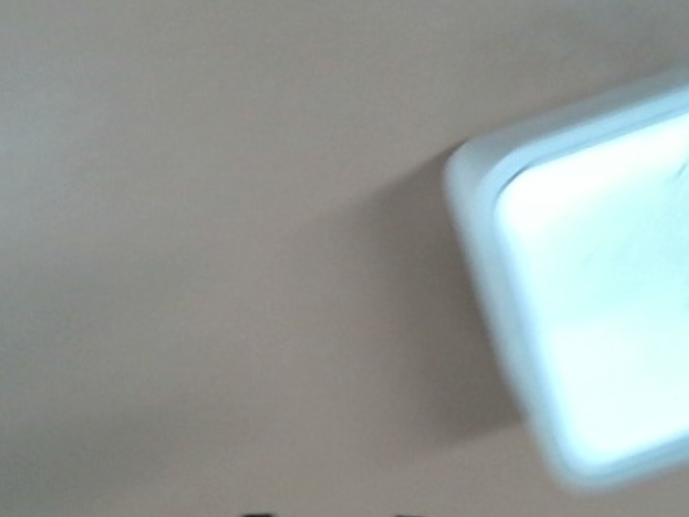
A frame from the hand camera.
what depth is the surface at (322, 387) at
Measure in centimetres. 41.4 cm
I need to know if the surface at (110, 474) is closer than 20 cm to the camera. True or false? False
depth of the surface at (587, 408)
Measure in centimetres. 29.7 cm
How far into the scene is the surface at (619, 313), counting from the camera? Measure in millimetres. 286 mm
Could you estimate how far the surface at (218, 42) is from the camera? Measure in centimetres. 37.5 cm
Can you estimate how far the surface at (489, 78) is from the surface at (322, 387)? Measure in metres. 0.189 m
